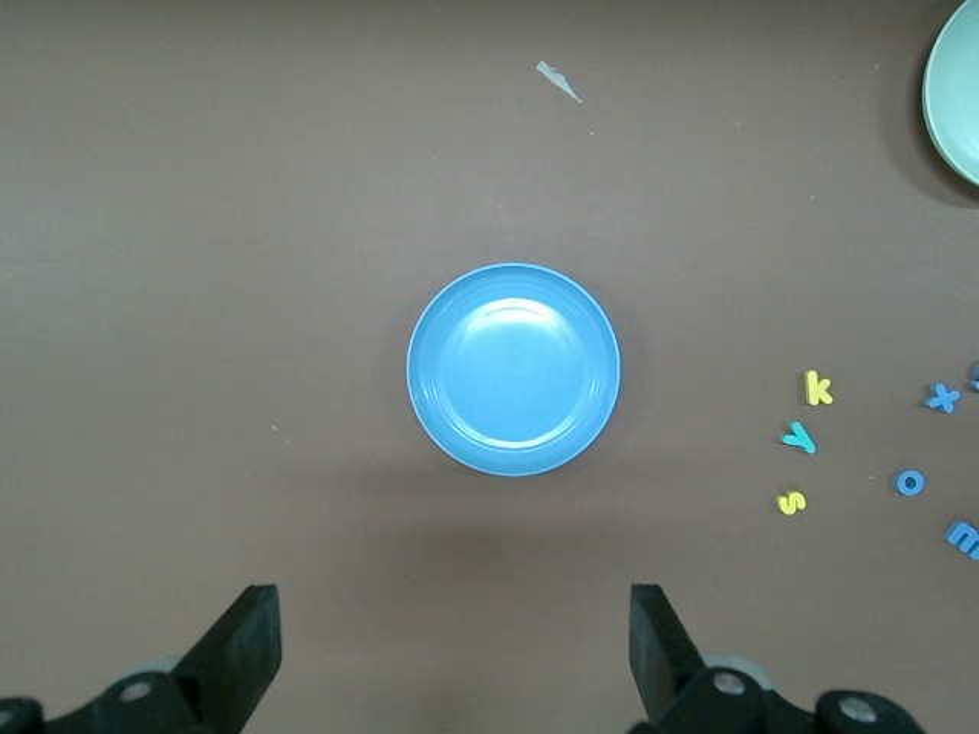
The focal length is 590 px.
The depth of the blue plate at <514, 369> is 57 cm.
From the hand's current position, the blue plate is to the right.
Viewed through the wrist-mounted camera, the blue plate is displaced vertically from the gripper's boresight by 3 cm up.
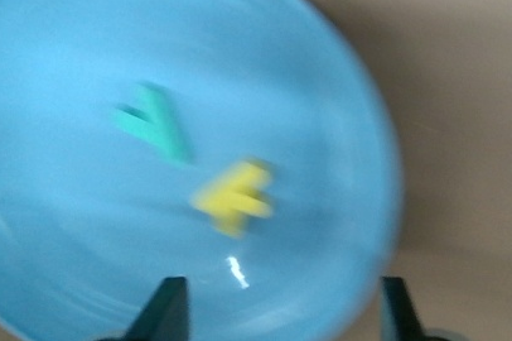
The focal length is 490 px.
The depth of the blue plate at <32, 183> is 21 cm.
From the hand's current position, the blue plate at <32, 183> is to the left.
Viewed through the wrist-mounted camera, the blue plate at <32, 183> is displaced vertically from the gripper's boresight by 3 cm up.
